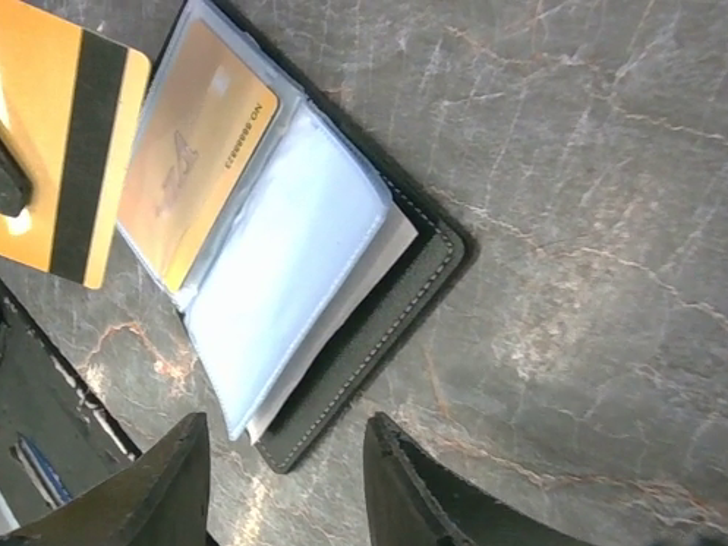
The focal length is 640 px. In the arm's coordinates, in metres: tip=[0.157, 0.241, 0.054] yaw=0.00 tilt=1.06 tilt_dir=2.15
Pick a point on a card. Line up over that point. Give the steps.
Card: at (211, 113)
Where the gripper would land: (407, 402)
Offset right in the image ≈ -0.075 m
Offset up in the image ≈ 0.096 m
Image right, in the arm's axes = (cos(yaw), sin(yaw)) = (cos(0.00), sin(0.00)) = (1.000, 0.000)
Image up, in the arm's axes = (-sin(yaw), cos(yaw)) = (0.000, 1.000)
Move = offset right * image right + offset up * image up = -0.075 * (1.000, 0.000) + 0.096 * (0.000, 1.000) = (-0.075, 0.096) m
Target = tip + move = (0.157, 0.241) + (-0.075, 0.096) = (0.082, 0.337) m
Distance to move = sqrt((-0.075)^2 + 0.096^2) = 0.122 m
Lined up before the move (within 0.02 m)? 0.122 >= 0.02, so no
